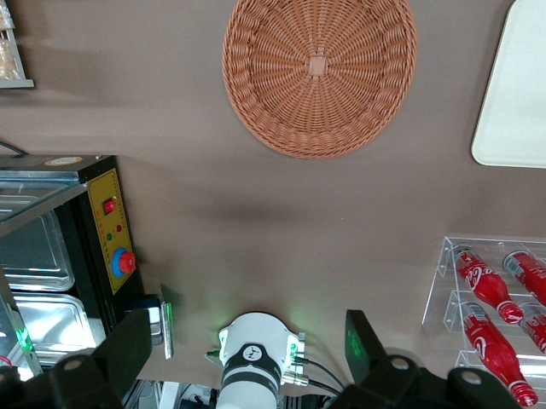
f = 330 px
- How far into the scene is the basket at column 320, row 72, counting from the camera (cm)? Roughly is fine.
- Looks like 55cm.
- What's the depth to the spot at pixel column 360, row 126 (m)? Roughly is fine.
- 0.56m.
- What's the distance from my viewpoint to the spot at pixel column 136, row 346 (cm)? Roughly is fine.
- The depth is 13cm.
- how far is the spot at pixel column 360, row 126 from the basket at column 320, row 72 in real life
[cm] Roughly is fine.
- Around 11cm, point to point.
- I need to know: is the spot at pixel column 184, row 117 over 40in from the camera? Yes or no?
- No
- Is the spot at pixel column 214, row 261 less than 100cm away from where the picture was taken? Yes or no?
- Yes
